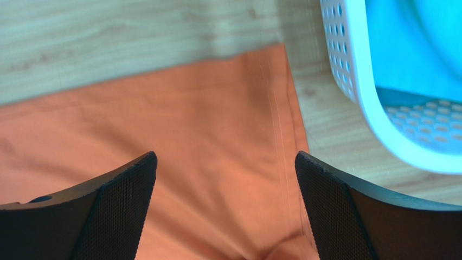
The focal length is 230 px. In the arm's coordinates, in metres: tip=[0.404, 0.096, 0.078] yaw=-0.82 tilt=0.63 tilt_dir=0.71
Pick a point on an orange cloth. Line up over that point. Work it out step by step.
Orange cloth: at (207, 112)
Spot straight below the gripper: (225, 129)
Error right in the picture ≈ -0.016 m
Error up in the picture ≈ 0.016 m
Picture right, in the arm's axes = (cos(yaw), sin(yaw)) = (cos(-0.82), sin(-0.82)) = (0.682, -0.731)
Picture up, in the arm's axes = (-sin(yaw), cos(yaw)) = (0.731, 0.682)
Move = error right × picture right + error up × picture up = -0.016 × (0.682, -0.731) + 0.016 × (0.731, 0.682) = (0.001, 0.023) m
New position = tip + move = (0.404, 0.096) + (0.001, 0.023) = (0.405, 0.119) m
Length of the move = √(0.001² + 0.023²) = 0.023 m
Lined up to begin with (within 0.02 m)? 0.023 ≥ 0.02, so no
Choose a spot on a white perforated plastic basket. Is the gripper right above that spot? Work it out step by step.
White perforated plastic basket: at (417, 130)
Spot straight below the gripper: (225, 129)
Error right in the picture ≈ 0.129 m
Error up in the picture ≈ 0.014 m
Picture right, in the arm's axes = (cos(yaw), sin(yaw)) = (cos(-0.82), sin(-0.82)) = (0.682, -0.731)
Picture up, in the arm's axes = (-sin(yaw), cos(yaw)) = (0.731, 0.682)
Move = error right × picture right + error up × picture up = 0.129 × (0.682, -0.731) + 0.014 × (0.731, 0.682) = (0.098, -0.085) m
New position = tip + move = (0.404, 0.096) + (0.098, -0.085) = (0.502, 0.011) m
Length of the move = √(0.098² + (-0.085)²) = 0.130 m
Lined up (within 0.02 m)? 0.130 ≥ 0.02, so no
